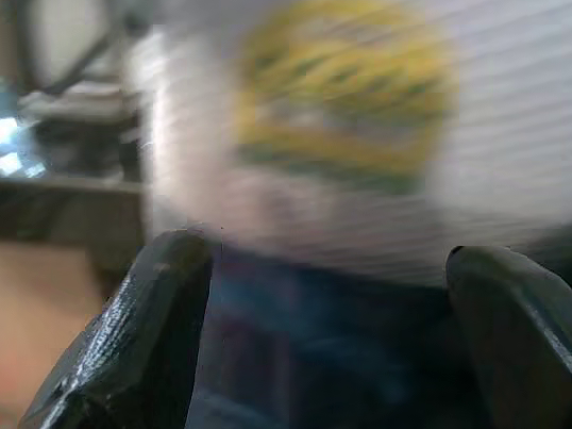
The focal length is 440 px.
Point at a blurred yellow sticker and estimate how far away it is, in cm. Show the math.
Position in the image: (348, 88)
Edges: (239, 60), (449, 106)
Size in pixels = √((449 − 239)² + (106 − 60)²) = 215 px
True size ≈ 8.2 cm
Depth = focal length × true size / size in pixels = 440 × 8.2 / 215 = 16.8 cm
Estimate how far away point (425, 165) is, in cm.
18.5
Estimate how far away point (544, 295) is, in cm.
7.2
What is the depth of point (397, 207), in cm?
20.5
